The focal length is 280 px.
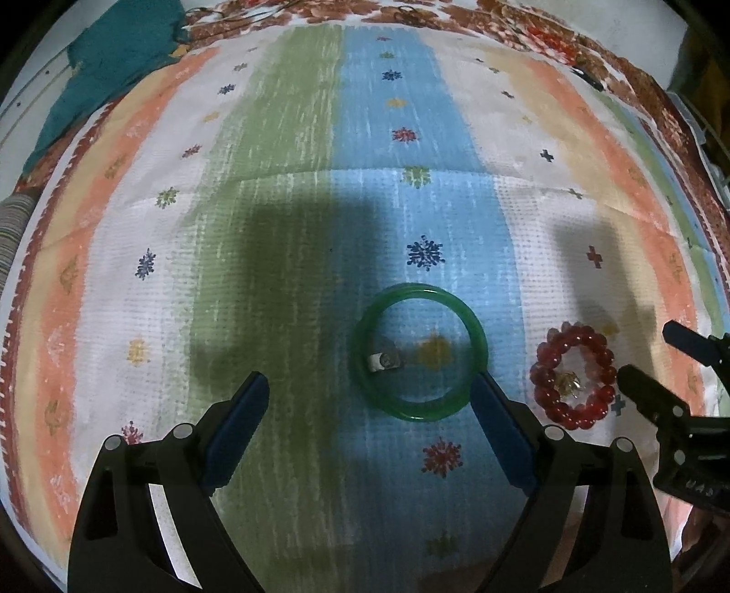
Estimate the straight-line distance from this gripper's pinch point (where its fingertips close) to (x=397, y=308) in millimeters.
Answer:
40

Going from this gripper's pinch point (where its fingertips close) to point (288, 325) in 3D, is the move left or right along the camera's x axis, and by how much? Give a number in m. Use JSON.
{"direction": "left", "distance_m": 0.043}

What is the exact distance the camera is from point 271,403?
0.129 m

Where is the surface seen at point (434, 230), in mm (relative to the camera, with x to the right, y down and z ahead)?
(40, -44, 167)

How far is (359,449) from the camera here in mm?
125

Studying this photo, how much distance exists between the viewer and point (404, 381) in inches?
5.47

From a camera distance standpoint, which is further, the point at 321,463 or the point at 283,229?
the point at 283,229

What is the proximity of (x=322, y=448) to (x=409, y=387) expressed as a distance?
0.054 m

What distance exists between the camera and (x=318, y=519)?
0.357 ft

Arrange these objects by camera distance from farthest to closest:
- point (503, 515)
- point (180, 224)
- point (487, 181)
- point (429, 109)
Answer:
point (429, 109) > point (487, 181) > point (180, 224) > point (503, 515)

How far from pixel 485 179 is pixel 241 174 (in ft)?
0.591

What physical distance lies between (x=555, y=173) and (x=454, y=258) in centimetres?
15.2

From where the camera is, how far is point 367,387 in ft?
0.447

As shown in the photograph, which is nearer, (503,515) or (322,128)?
(503,515)

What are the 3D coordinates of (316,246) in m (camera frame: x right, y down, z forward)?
(-0.031, -0.032, 0.160)

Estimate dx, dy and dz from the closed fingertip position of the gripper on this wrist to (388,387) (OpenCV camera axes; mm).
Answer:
(10, 9, 7)

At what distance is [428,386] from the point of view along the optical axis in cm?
13.9

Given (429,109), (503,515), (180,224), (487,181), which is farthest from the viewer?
(429,109)

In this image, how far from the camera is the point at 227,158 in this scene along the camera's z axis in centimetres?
18.1

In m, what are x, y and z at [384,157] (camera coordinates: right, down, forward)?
(0.011, -0.105, 0.187)

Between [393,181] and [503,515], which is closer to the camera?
[503,515]

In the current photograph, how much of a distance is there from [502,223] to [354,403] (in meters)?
0.146

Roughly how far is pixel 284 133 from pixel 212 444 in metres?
0.222

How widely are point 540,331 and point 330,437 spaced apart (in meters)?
0.135

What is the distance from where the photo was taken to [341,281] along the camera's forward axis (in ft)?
0.506

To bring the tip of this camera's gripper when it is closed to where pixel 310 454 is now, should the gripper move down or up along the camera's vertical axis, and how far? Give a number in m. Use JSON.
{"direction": "down", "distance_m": 0.041}

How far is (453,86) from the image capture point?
0.758ft
